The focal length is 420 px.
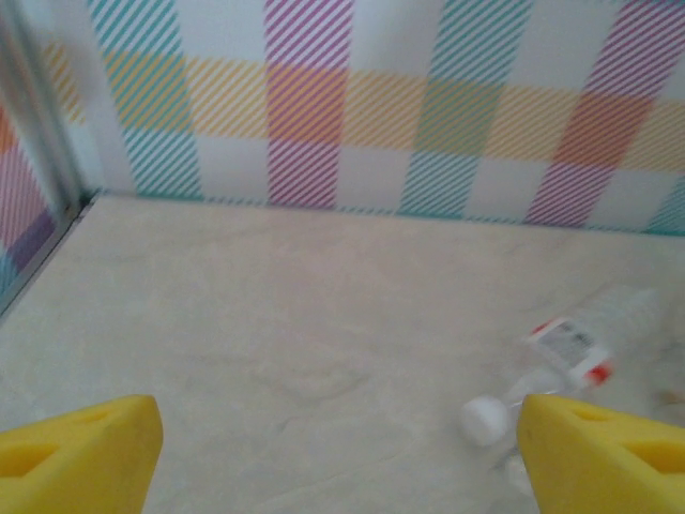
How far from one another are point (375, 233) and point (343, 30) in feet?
0.732

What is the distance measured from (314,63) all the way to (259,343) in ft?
0.972

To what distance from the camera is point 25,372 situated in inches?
13.15

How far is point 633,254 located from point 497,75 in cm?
28.6

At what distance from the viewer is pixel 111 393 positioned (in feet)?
1.073

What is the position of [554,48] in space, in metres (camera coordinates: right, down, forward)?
(0.229, -0.219, 0.435)

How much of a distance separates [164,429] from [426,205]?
0.407 metres

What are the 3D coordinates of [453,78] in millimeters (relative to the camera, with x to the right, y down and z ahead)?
(128, -196, 457)

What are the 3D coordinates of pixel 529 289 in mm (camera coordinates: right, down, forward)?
(211, 34, 459)

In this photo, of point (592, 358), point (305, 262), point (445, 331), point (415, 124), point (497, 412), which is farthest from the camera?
point (415, 124)

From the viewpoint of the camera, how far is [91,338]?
363 mm

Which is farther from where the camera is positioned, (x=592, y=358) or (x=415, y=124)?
(x=415, y=124)

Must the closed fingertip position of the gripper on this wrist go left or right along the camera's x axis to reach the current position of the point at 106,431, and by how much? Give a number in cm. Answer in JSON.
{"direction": "left", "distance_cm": 4.1}

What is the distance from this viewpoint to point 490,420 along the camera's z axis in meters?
0.290

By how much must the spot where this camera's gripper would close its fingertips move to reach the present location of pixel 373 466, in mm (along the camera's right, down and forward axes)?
(26, 115, 210)

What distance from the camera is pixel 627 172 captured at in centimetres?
52.9

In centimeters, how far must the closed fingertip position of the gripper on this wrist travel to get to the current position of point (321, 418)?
25.1

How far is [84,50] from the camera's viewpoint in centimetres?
43.9

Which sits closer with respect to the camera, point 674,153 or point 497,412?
point 497,412

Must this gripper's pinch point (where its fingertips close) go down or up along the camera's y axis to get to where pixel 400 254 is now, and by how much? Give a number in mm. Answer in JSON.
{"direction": "up", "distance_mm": 40}

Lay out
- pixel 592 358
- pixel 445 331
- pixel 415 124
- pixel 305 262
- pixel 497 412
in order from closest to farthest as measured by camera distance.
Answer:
pixel 497 412, pixel 592 358, pixel 445 331, pixel 305 262, pixel 415 124

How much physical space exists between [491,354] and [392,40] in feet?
1.080

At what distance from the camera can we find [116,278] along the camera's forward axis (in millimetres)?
418

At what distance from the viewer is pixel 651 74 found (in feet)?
1.481

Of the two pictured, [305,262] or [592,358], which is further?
[305,262]

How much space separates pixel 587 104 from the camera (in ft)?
1.553

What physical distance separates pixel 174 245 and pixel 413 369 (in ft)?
0.940
